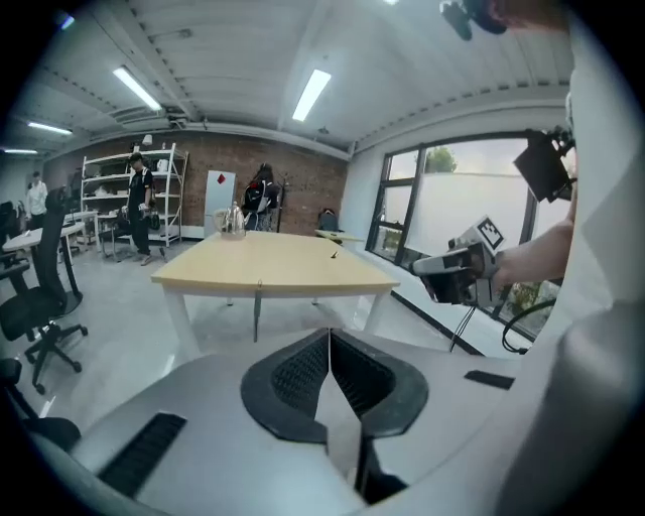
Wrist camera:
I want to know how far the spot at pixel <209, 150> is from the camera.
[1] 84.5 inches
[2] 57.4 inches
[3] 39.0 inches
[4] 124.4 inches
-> 1
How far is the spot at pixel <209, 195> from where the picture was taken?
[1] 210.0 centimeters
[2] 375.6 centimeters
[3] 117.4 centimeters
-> 1
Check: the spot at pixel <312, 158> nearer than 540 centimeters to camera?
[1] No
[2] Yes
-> 2
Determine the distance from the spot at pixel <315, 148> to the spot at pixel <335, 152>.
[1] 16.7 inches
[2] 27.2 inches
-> 1
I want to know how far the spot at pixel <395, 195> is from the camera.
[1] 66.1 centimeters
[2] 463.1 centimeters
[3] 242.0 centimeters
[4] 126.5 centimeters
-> 3
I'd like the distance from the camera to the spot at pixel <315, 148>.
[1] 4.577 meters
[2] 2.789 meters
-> 2
